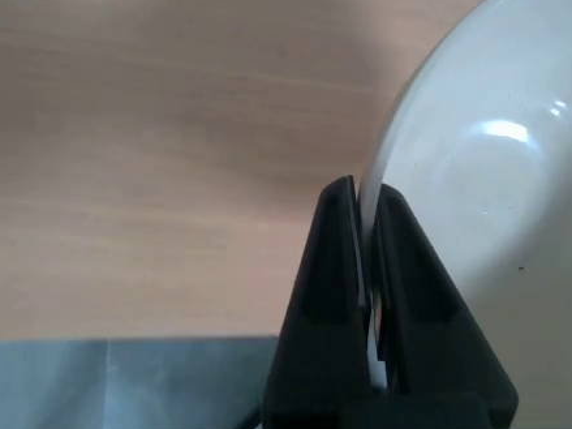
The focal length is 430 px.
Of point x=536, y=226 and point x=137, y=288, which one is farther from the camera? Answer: point x=137, y=288
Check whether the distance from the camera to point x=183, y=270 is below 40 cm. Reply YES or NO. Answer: YES
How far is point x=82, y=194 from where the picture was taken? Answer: approximately 23.2 cm
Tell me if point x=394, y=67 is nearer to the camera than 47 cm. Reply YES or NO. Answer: YES
